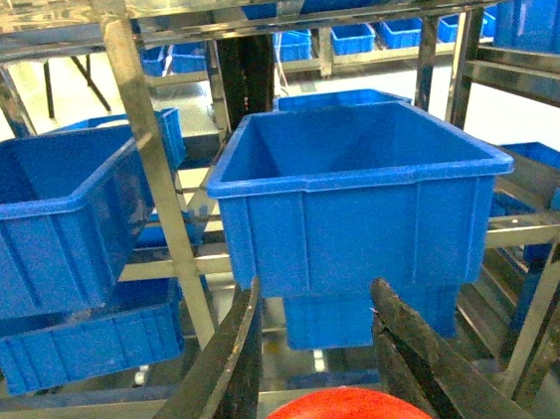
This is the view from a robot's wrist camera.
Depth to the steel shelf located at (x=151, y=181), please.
23.0 inches

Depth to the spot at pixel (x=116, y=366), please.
38.7 inches

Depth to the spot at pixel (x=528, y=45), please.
41.9 inches

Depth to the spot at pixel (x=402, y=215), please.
19.0 inches

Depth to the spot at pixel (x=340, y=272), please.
20.5 inches

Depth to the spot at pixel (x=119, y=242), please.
25.3 inches

